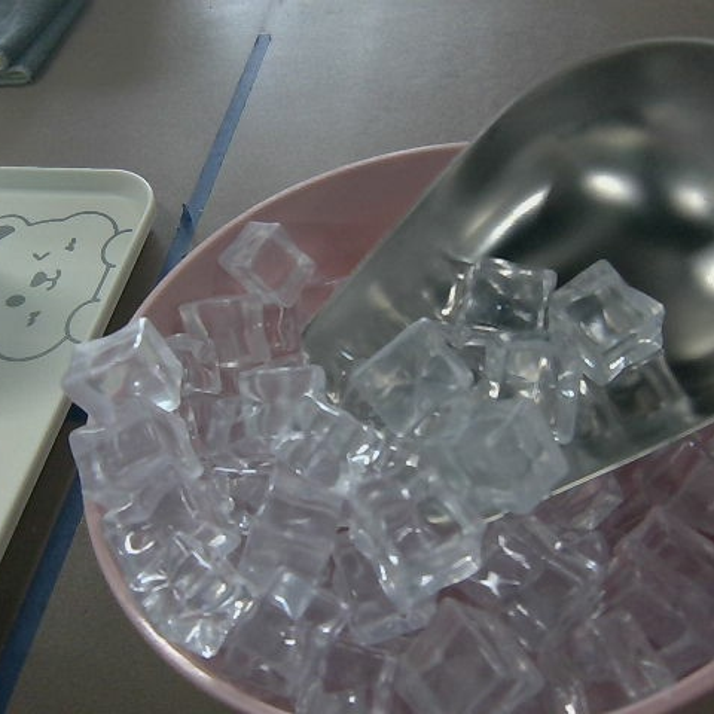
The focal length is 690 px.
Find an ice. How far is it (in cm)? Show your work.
Position in the image: (258, 259)
Edge pixels: (240, 235), (299, 291)
Apparent size = √((299 − 240)² + (291 − 235)²) = 81 px
Actual size ≈ 2.8 cm
Depth = focal length × actual size / apparent size = 690 × 2.8 / 81 = 23.9 cm
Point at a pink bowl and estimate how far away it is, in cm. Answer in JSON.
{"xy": [336, 214], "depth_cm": 25.9}
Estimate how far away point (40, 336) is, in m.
0.34
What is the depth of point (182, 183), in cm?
40.1
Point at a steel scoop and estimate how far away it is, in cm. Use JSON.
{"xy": [674, 159], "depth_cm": 18.5}
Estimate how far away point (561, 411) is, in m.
0.19
